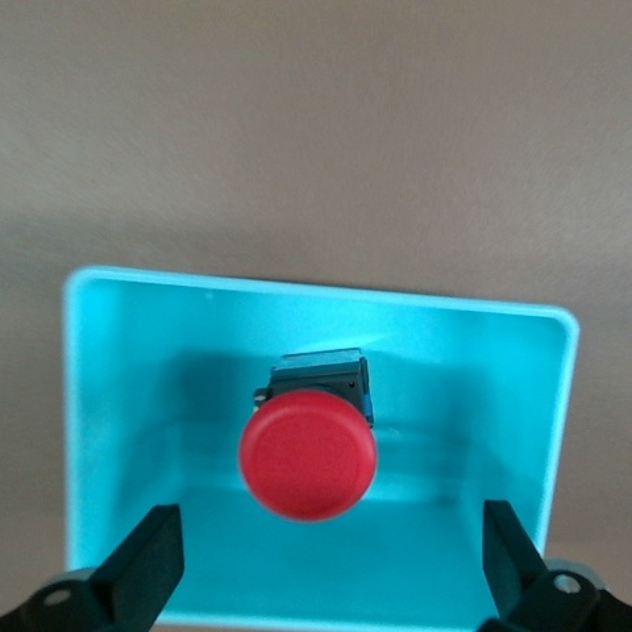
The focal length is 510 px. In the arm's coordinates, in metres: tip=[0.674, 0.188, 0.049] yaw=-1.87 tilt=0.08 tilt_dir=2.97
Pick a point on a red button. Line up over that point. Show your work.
Red button: at (307, 454)
Where the gripper would land: (342, 440)
Offset right in the picture ≈ -0.007 m
Offset up in the picture ≈ 0.028 m (measured parallel to the ground, though from here the point appears below the landing spot)
Picture right, in the arm's axes = (cos(yaw), sin(yaw)) = (cos(-1.87), sin(-1.87)) = (-0.295, -0.956)
Picture up, in the arm's axes = (-sin(yaw), cos(yaw)) = (0.956, -0.295)
Move = offset right · picture right + offset up · picture up = -0.007 · (-0.295, -0.956) + 0.028 · (0.956, -0.295) = (0.029, -0.002) m
Target = tip + move = (0.674, 0.188) + (0.029, -0.002) = (0.703, 0.186) m
Length of the move = √(0.029² + (-0.002)²) = 0.029 m
Already lined up (within 0.02 m)? 0.029 ≥ 0.02, so no
